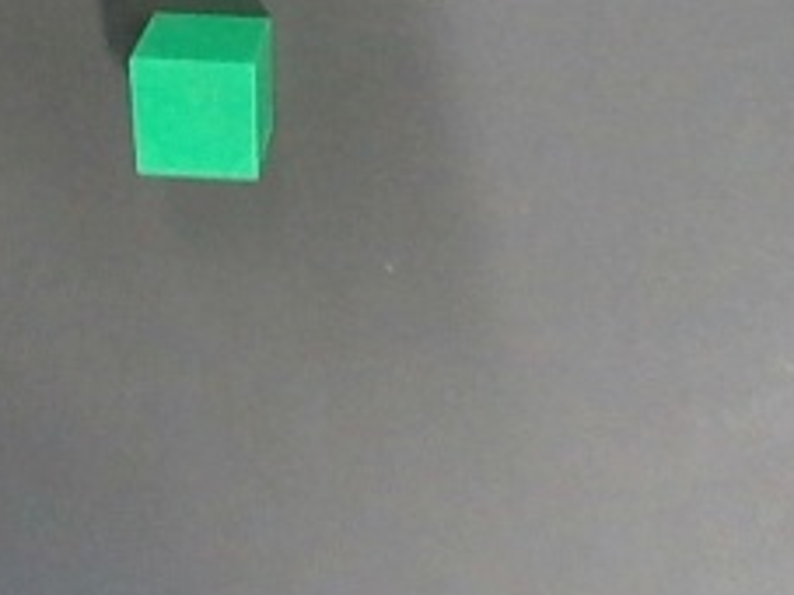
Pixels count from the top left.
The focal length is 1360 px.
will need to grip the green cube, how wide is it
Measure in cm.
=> 3.8
